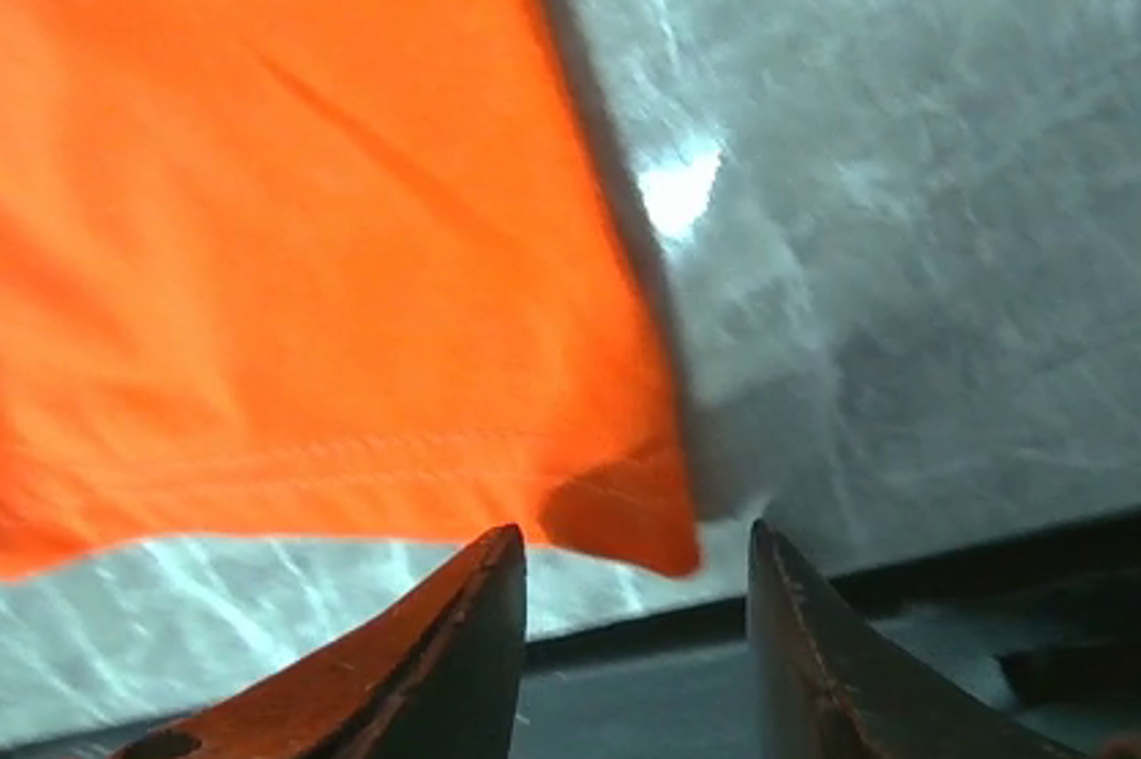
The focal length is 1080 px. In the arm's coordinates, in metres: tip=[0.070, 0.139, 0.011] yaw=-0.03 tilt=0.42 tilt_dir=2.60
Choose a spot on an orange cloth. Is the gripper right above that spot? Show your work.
Orange cloth: pixel (192, 217)
Spot straight below the gripper: (649, 533)
Error right in the image ≈ -0.070 m
Error up in the image ≈ 0.036 m
Image right, in the arm's axes = (cos(yaw), sin(yaw)) = (cos(-0.03), sin(-0.03)) = (1.000, -0.030)
Image up, in the arm's axes = (-sin(yaw), cos(yaw)) = (0.030, 1.000)
Move = error right × image right + error up × image up = -0.070 × (1.000, -0.030) + 0.036 × (0.030, 1.000) = (-0.069, 0.038) m
New position = tip + move = (0.070, 0.139) + (-0.069, 0.038) = (0.001, 0.177) m
Length of the move = √((-0.069)² + 0.038²) = 0.079 m
Lined up (within 0.02 m)? 0.079 ≥ 0.02, so no
